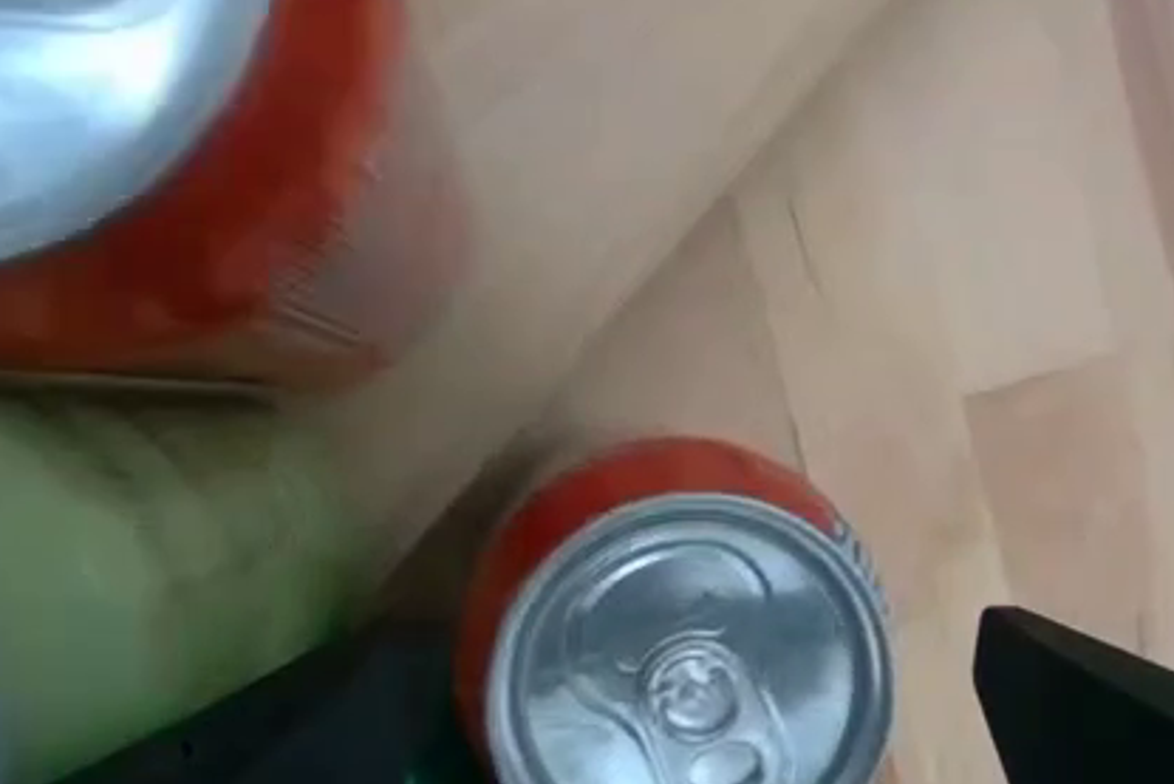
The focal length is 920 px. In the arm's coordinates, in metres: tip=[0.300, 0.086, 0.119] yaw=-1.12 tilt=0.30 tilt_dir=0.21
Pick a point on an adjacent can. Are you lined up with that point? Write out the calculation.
Adjacent can: pixel (677, 686)
Where the gripper would land: (706, 626)
Offset right in the picture ~ -0.004 m
Offset up in the picture ~ -0.008 m
Picture right, in the arm's axes = (cos(yaw), sin(yaw)) = (cos(-1.12), sin(-1.12)) = (0.436, -0.900)
Picture up, in the arm's axes = (-sin(yaw), cos(yaw)) = (0.900, 0.436)
Move = offset right * picture right + offset up * picture up = -0.004 * (0.436, -0.900) + (-0.008) * (0.900, 0.436) = (-0.009, 0.000) m
Goal = tip + move = (0.300, 0.086) + (-0.009, 0.000) = (0.291, 0.086) m
Distance to move = sqrt((-0.009)**2 + 0.000**2) = 0.009 m
Lined up (within 0.02 m)? 0.009 < 0.02, so yes
